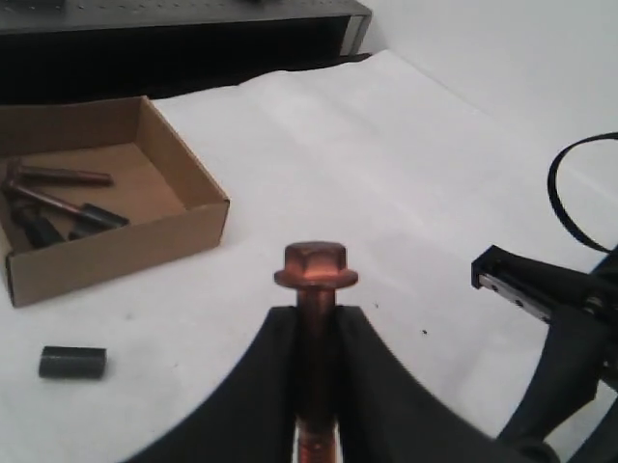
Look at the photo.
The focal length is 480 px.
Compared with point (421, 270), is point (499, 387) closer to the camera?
Yes

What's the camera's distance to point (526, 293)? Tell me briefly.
Roughly 23.1 centimeters.

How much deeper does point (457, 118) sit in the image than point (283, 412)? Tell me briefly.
Just about 66.4 centimeters.

